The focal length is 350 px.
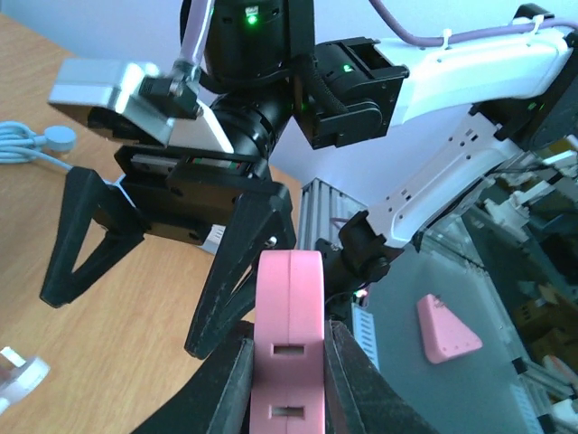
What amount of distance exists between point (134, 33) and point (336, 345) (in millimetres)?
758

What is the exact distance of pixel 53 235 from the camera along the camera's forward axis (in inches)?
15.75

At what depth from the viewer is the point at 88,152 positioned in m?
0.514

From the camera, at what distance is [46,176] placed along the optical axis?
0.447m

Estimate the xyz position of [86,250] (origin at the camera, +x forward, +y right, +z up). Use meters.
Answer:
(0.410, -0.234, -0.043)

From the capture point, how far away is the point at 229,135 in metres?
0.225

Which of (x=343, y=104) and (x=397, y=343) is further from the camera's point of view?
(x=397, y=343)

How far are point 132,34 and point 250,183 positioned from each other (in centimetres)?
64.4

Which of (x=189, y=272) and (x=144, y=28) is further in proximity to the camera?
(x=144, y=28)

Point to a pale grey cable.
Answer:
(23,146)

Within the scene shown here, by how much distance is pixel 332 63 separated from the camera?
27.1 centimetres

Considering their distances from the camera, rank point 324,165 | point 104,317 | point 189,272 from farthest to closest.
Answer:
point 324,165
point 189,272
point 104,317

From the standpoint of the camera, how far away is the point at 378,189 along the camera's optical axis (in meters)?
0.853

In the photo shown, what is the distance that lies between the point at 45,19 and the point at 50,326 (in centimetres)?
61.8

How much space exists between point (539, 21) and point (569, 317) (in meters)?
3.887

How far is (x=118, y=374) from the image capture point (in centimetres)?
34.2

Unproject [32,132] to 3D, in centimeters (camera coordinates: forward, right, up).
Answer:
(45.6, -33.0, 10.7)

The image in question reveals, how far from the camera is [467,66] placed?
28.7cm
